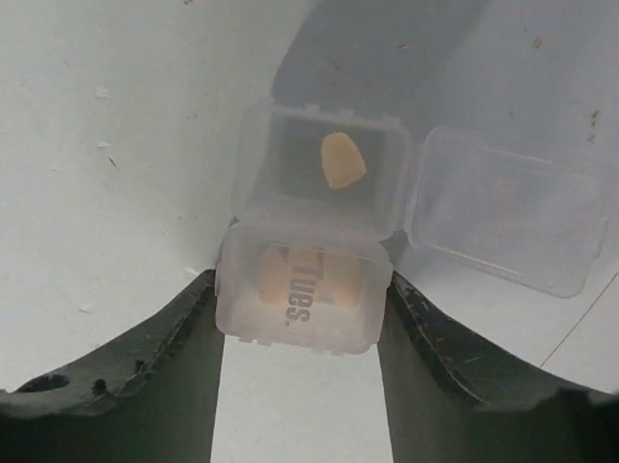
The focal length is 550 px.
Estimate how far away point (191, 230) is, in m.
0.149
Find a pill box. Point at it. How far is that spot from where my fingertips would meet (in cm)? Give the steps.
Where the fingertips would meet: at (302, 284), depth ≈ 14.9 cm
Pill box: at (337, 184), depth ≈ 14.6 cm
Forward = object depth − fingertip depth = 14.6 − 14.9 = -0.3 cm
Right of the fingertips ≈ 1.0 cm
Down from the fingertips ≈ -2.7 cm
Distance = √(forward² + right² + down²) = √((-0.3)² + 1.0² + (-2.7)²) = 2.9 cm
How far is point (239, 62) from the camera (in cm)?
13.8
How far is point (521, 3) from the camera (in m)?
0.134
